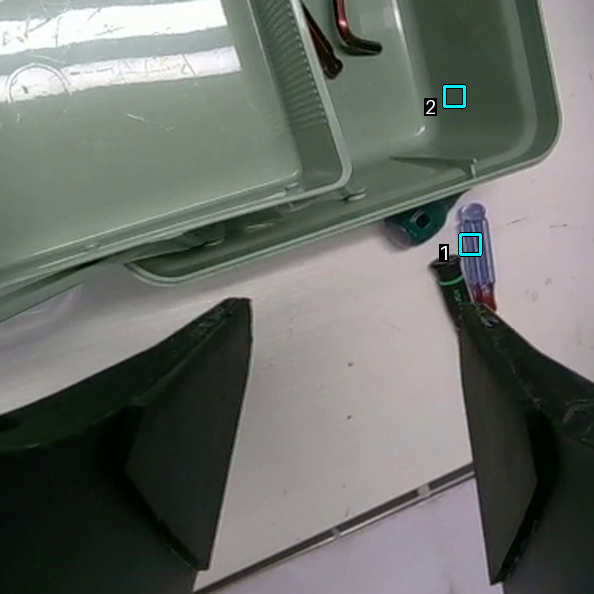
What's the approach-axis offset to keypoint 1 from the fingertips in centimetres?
approximately 18.0 centimetres
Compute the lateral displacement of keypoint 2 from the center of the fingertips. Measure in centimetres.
right: 5.1 centimetres
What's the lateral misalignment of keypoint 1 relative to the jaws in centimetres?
right: 6.7 centimetres
